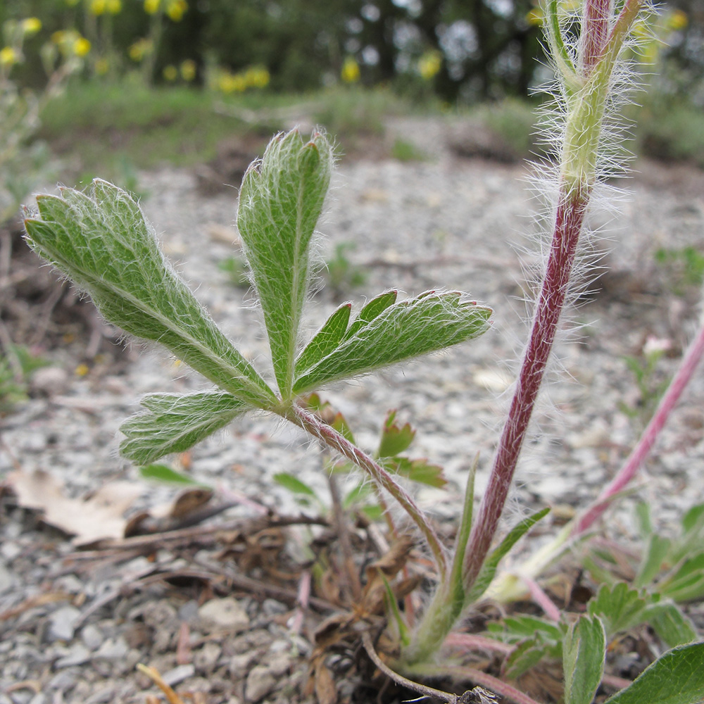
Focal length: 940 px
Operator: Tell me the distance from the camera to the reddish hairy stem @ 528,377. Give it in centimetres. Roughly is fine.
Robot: About 12 cm.
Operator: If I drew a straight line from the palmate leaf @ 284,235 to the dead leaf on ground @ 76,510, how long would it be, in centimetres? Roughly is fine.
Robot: About 10 cm.
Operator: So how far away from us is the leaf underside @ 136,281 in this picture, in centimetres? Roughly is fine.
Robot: About 11 cm.
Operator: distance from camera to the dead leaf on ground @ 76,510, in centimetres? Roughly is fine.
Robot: About 18 cm.
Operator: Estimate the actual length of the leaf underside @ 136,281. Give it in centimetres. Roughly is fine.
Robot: About 4 cm.
